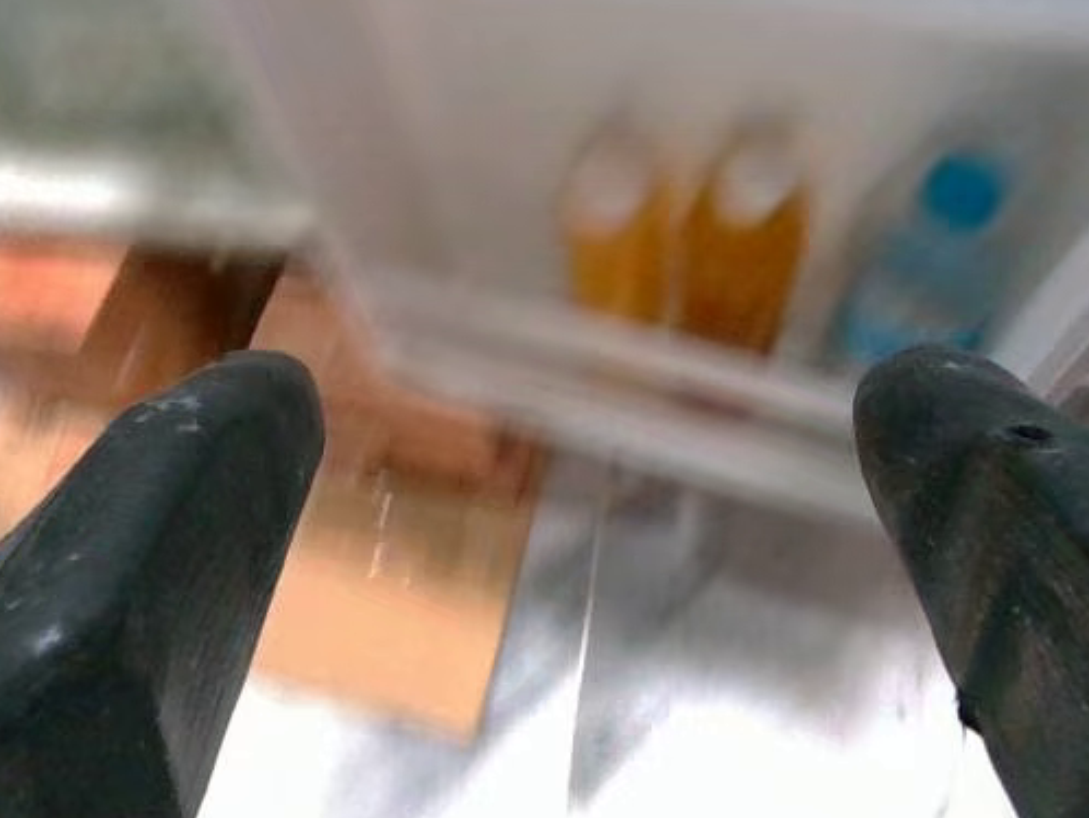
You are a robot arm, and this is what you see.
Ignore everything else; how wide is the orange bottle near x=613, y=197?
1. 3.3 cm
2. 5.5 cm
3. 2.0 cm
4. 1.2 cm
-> 2
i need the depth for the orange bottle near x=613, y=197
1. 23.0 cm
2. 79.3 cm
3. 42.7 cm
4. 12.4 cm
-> 3
